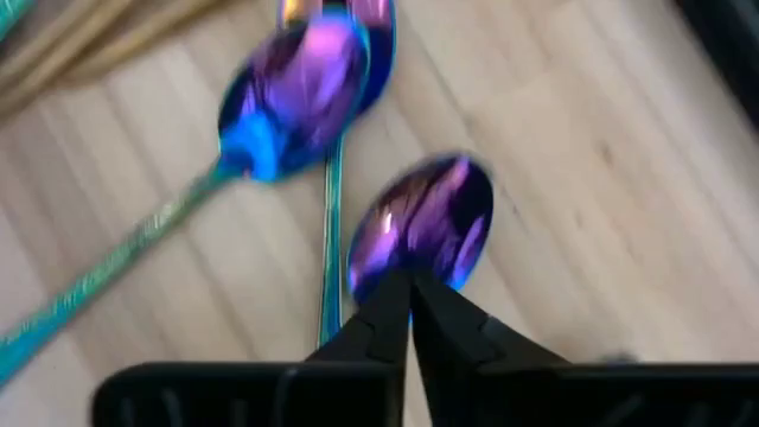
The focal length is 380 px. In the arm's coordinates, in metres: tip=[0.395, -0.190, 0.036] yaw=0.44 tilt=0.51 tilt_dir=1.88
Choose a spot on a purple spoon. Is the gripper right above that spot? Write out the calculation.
Purple spoon: at (427, 220)
Spot straight below the gripper: (397, 278)
Gap right in the picture ≈ 0.007 m
Gap up in the picture ≈ 0.019 m
Picture right, in the arm's axes = (cos(yaw), sin(yaw)) = (cos(0.44), sin(0.44)) = (0.905, 0.426)
Picture up, in the arm's axes = (-sin(yaw), cos(yaw)) = (-0.426, 0.905)
Move = gap right · picture right + gap up · picture up = 0.007 · (0.905, 0.426) + 0.019 · (-0.426, 0.905) = (-0.002, 0.020) m
Goal = tip + move = (0.395, -0.190) + (-0.002, 0.020) = (0.393, -0.170) m
Length of the move = √((-0.002)² + 0.020²) = 0.02010 m
Lined up (within 0.02 m)? 0.02010 ≥ 0.02, so no
